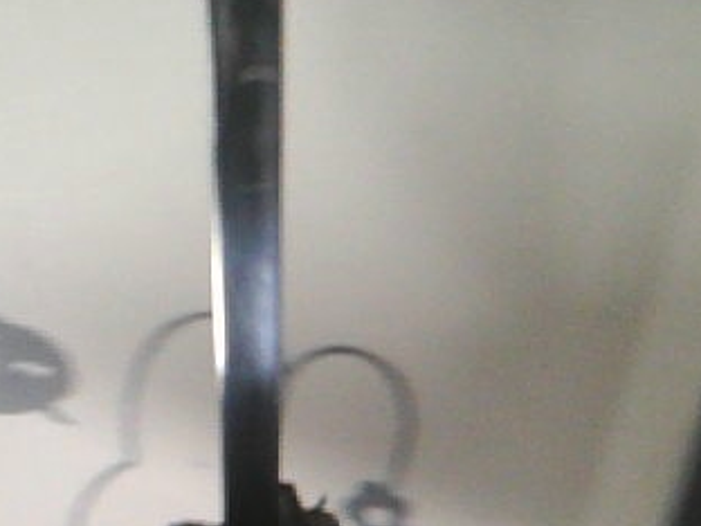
(1) Along the viewing direction, how far away is the surface at (x=360, y=459)?
Solution: Roughly 18.9 cm
(2) Of the two, the surface at (x=479, y=198) and the surface at (x=270, y=95), which is closest to the camera?
Solution: The surface at (x=270, y=95)
(3) what is distance of the surface at (x=185, y=273) to the camera
Solution: Roughly 18.4 cm
(4) I'd like the distance from the camera to the surface at (x=445, y=432).
Solution: Roughly 18.8 cm
